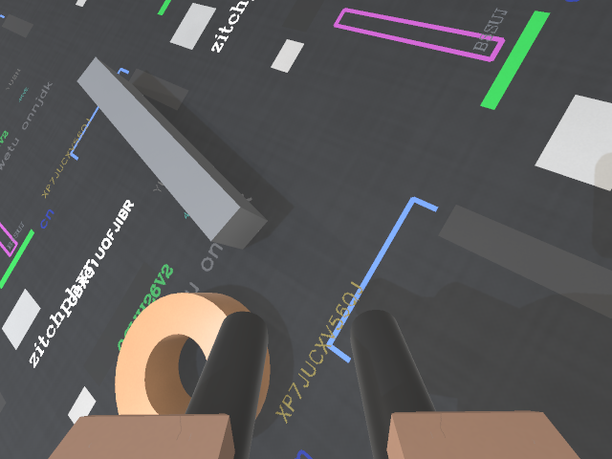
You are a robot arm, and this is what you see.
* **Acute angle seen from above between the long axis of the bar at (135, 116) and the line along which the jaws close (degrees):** 45°
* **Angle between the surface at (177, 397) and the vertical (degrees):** 0°
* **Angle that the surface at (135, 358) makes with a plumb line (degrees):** 90°
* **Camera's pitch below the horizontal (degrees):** 67°
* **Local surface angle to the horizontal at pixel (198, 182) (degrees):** 0°
